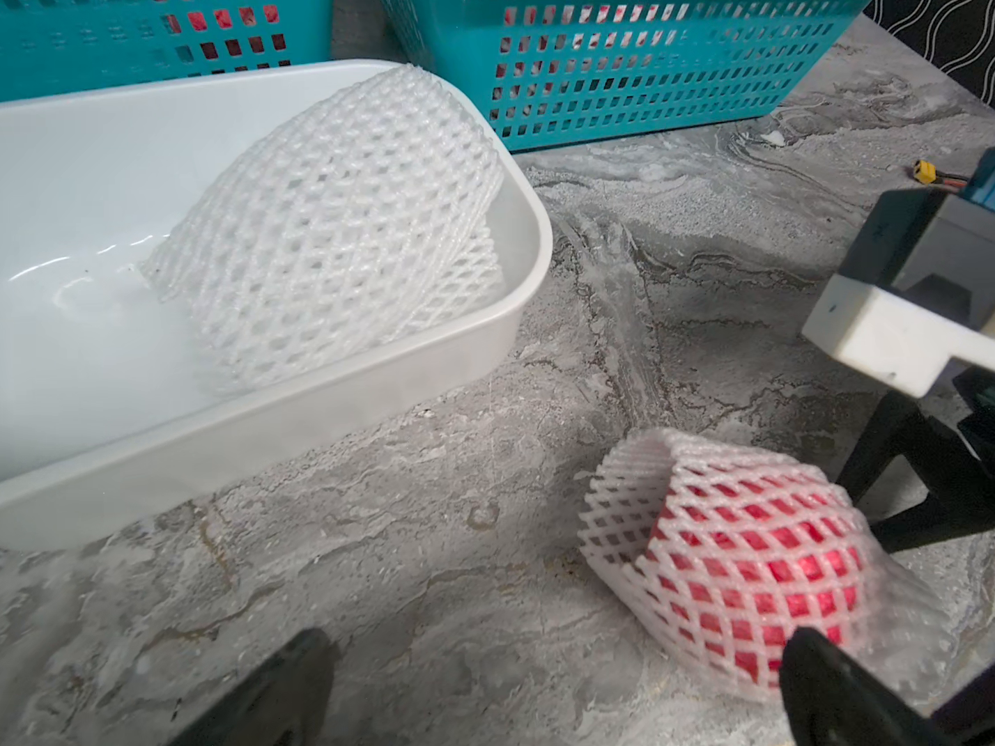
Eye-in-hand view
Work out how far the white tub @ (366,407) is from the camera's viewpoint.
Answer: It's about 187 millimetres away.
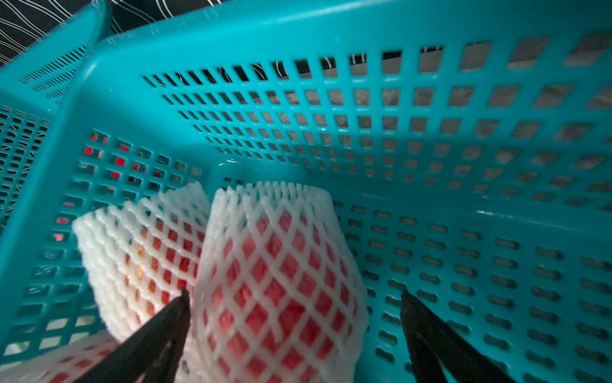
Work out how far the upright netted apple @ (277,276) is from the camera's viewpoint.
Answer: It's about 83 millimetres away.
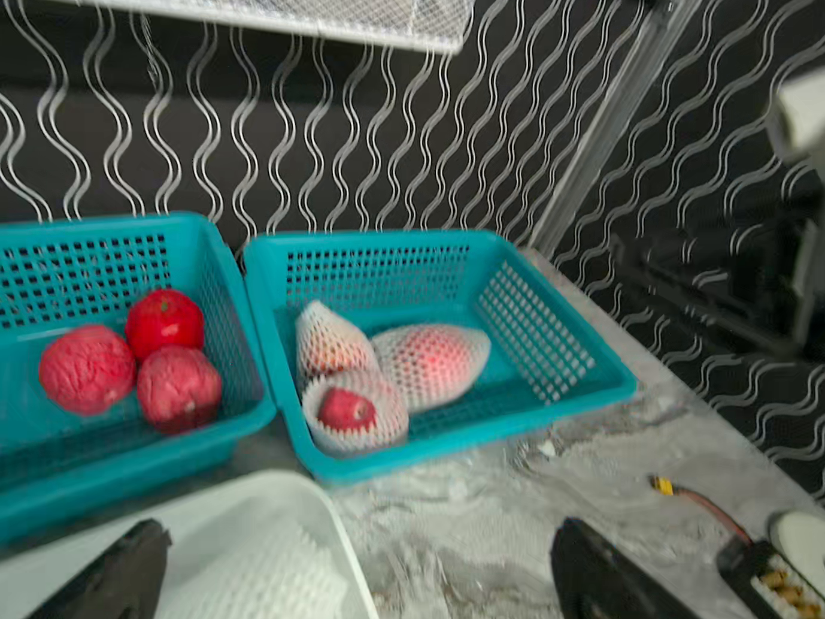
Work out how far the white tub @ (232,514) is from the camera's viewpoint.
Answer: It's about 289 millimetres away.
